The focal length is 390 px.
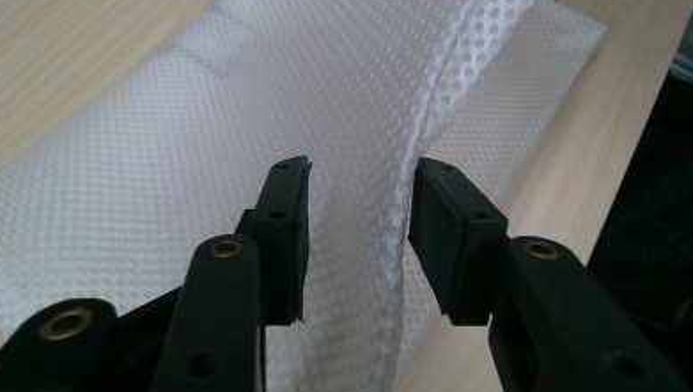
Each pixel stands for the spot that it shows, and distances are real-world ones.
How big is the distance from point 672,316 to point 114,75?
32.6 cm

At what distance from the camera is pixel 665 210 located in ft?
0.735

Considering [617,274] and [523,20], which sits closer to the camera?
[617,274]

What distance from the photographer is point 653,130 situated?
0.246m

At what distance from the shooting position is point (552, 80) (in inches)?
8.96

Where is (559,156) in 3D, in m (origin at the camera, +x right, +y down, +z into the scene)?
(0.116, -0.021, 0.212)

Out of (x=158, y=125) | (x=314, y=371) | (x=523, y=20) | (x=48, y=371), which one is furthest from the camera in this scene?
(x=523, y=20)

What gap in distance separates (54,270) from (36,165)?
0.195 feet

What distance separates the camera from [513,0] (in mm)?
105

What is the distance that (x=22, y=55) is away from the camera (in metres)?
0.208

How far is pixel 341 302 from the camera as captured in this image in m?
0.112

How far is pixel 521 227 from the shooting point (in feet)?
0.647

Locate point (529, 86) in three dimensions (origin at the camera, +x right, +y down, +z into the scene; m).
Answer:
(0.106, -0.064, 0.225)

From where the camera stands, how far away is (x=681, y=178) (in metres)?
0.228

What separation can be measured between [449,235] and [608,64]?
22.5 centimetres

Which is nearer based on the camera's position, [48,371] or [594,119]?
[48,371]

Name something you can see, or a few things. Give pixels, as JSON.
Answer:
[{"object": "mesh", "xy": [376, 155]}]

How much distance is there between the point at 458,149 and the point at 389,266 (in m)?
0.126
